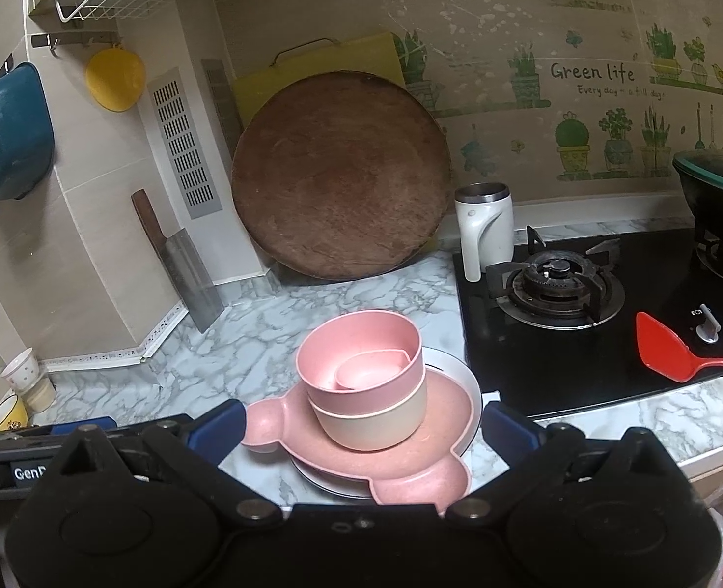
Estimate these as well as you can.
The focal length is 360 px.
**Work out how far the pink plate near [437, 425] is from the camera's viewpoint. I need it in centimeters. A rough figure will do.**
32 centimeters.

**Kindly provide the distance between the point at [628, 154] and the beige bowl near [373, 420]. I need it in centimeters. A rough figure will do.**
76 centimeters.

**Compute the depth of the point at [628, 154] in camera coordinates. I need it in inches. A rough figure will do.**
23 inches.

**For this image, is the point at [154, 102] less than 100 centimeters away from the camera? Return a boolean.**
True

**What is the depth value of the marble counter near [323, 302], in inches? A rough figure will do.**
26 inches.

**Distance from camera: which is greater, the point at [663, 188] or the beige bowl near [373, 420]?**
The point at [663, 188].

